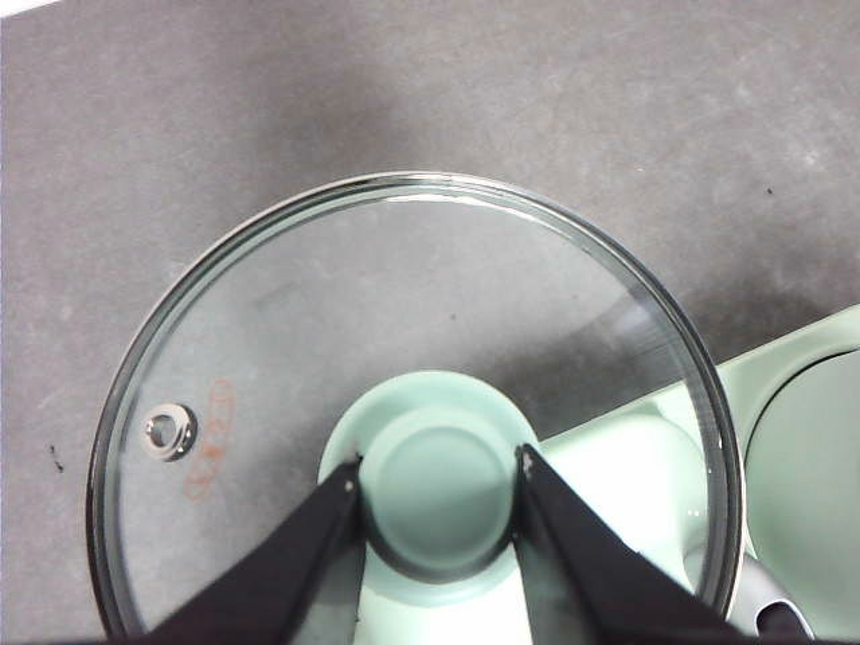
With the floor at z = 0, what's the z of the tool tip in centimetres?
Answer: 22.9 centimetres
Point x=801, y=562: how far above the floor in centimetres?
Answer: 8.8 centimetres
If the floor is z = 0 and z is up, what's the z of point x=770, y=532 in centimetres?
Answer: 7.2 centimetres
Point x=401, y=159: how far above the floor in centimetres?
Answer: 0.0 centimetres
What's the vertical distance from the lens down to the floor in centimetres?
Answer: 35.5 centimetres
